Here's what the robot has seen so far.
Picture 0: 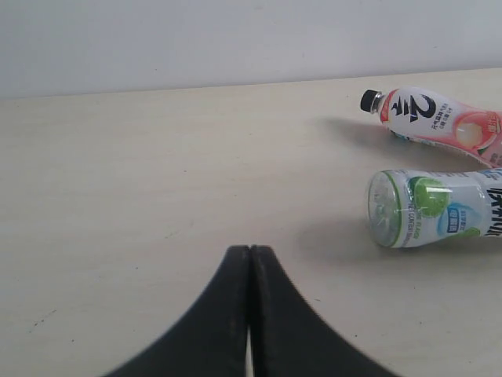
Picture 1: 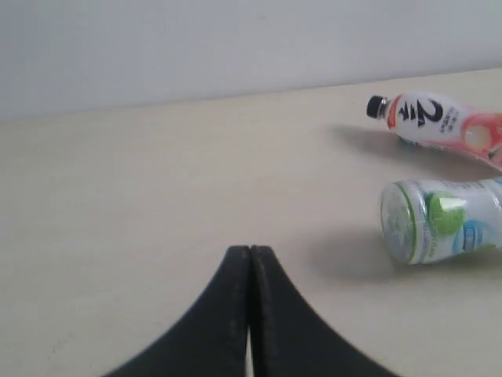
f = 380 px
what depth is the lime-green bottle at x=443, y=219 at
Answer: 31.1 centimetres
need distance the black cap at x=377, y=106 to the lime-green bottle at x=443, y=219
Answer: 25.9 centimetres
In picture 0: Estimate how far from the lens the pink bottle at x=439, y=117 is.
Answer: 46.6 centimetres
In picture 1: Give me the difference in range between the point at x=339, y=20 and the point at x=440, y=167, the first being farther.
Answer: 17.0 centimetres
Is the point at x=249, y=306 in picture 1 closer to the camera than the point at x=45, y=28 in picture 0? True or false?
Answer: true
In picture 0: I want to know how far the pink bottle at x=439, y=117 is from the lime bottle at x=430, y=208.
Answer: 19.6 centimetres
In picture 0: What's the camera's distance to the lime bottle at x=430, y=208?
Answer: 31.5 centimetres
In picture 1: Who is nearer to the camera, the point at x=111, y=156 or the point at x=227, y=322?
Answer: the point at x=227, y=322
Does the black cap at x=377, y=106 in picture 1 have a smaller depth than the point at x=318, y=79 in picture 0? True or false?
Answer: true
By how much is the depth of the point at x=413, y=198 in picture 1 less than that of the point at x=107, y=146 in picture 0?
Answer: 19.3 centimetres
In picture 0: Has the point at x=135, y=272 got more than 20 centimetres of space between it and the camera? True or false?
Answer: true
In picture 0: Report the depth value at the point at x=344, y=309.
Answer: 30.7 centimetres
